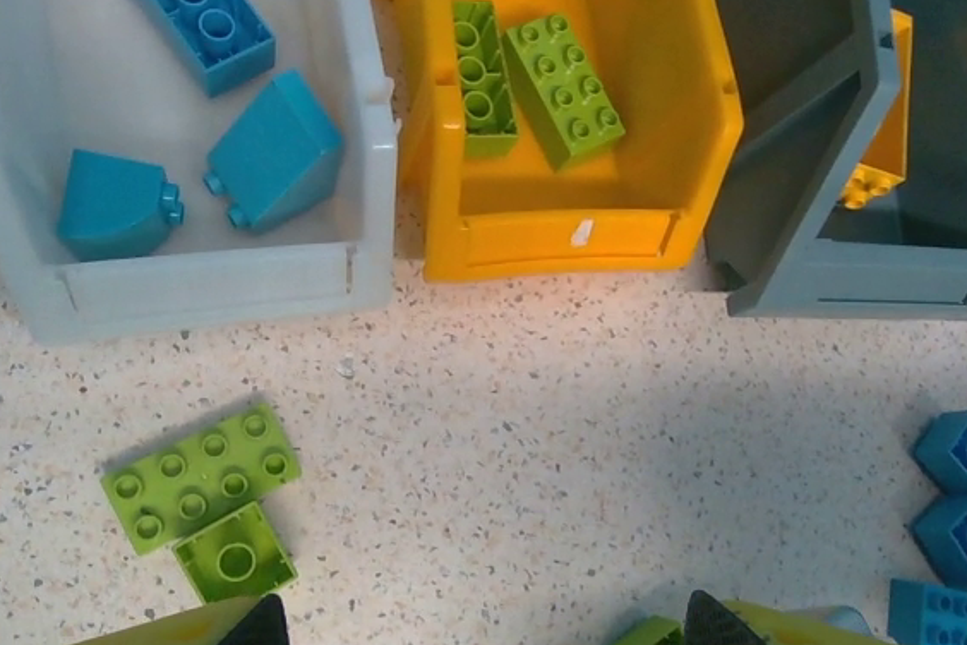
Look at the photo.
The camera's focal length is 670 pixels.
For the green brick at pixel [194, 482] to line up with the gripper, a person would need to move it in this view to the right.
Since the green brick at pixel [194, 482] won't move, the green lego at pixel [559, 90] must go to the left in the image to meet it.
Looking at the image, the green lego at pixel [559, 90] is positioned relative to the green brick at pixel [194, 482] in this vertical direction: up.
